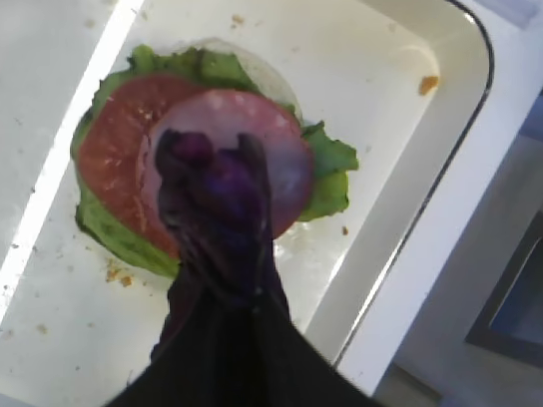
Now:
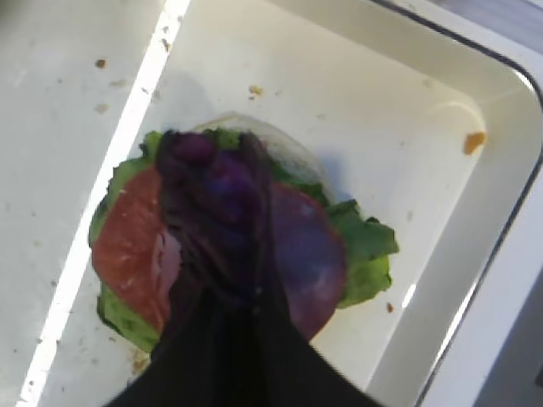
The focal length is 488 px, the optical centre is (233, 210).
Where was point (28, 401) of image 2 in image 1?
[0, 304]
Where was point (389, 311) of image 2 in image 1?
[344, 234]
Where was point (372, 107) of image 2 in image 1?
[342, 44]
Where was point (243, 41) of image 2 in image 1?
out of view
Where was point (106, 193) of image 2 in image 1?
[92, 103]
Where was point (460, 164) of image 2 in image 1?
[415, 104]
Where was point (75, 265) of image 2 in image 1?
[55, 174]
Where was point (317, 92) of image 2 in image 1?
[294, 26]
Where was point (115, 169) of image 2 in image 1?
[101, 81]
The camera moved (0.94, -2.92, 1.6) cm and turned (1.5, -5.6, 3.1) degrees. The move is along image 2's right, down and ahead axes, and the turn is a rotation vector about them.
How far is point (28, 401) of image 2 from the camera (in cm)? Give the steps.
Match in image 1: (0, 304)
Lens distortion: small
Corrected for the turn = (0, 304) rotated by (-1.5, 5.6, -3.1) degrees = (60, 324)
Parallax in y = 324 - 401 = -77 px
Pixels from centre = 324 - 210 = 114 px
Depth = (focal length × move down - pixels from centre × move ahead) / parallax = (488 × (-2.92) - 114 × 1.6) / (-77) = (-1424.96 - 182.4) / (-77) = -1607.36 / (-77) = 20.9 cm
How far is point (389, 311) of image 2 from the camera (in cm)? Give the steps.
Match in image 1: (344, 234)
Lens distortion: small
Corrected for the turn = (344, 234) rotated by (-1.5, 5.6, -3.1) degrees = (397, 240)
Parallax in y = 240 - 311 = -71 px
Pixels from centre = 240 - 210 = 30 px
Depth = (focal length × move down - pixels from centre × move ahead) / parallax = (488 × (-2.92) - 30 × 1.6) / (-71) = (-1424.96 - 48) / (-71) = -1472.96 / (-71) = 20.7 cm
